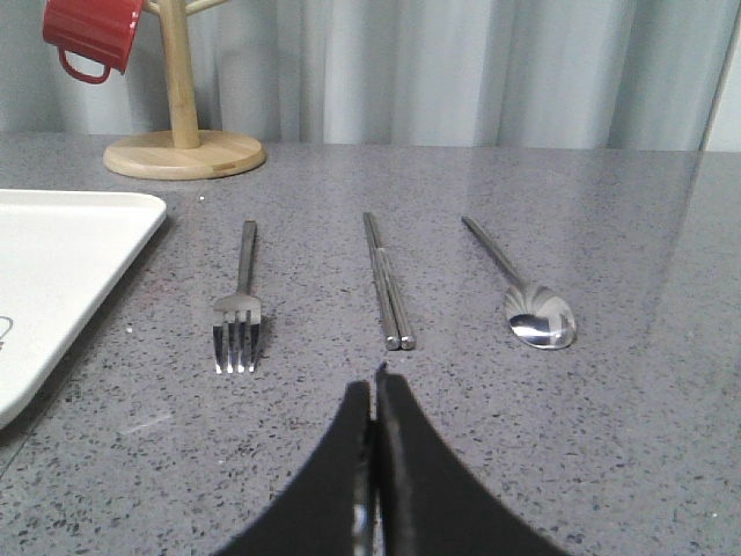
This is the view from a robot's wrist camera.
Input: To crop the fork at (237, 312) out of this picture while leaving the spoon at (538, 315) in, which edge, right or left, should the crop come from?
Output: Left
Input: If the spoon at (538, 315) were moved halfway toward the fork at (237, 312), would it then be right of the fork at (237, 312) in the camera's view?
Output: Yes
